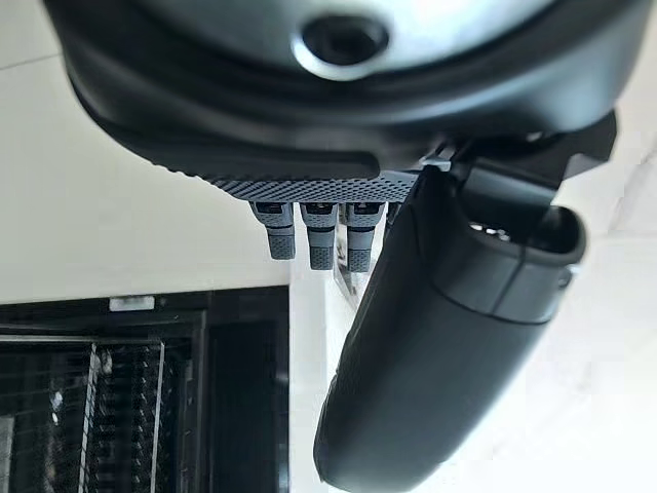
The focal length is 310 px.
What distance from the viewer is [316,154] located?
5.7 cm

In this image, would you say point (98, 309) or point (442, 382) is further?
point (98, 309)

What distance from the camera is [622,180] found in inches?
20.05

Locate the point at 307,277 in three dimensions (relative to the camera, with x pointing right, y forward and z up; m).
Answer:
(-0.041, 0.341, -0.019)

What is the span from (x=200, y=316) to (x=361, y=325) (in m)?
0.361

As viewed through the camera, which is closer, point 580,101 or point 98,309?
point 580,101

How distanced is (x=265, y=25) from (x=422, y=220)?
4.0 centimetres

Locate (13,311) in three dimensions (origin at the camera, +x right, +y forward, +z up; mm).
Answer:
(-456, 422, -69)

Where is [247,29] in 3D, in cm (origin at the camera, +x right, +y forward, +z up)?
(-1.3, 4.3, 3.2)

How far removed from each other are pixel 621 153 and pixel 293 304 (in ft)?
1.876

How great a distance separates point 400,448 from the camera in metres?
0.081

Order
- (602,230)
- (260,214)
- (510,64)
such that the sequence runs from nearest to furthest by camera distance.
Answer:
(510,64), (260,214), (602,230)

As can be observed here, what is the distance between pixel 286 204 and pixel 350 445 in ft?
0.340

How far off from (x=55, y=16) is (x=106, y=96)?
0.012m

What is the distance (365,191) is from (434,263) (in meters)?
0.049

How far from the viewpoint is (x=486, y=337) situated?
2.43 inches

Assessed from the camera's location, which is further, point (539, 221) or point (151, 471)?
point (151, 471)

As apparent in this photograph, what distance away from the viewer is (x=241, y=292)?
0.379 m

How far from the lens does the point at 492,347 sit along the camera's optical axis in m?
0.062

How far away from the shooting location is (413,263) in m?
0.063

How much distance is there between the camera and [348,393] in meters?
0.083

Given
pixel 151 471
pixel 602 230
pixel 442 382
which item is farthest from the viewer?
pixel 602 230

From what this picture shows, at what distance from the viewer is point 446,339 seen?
0.064m
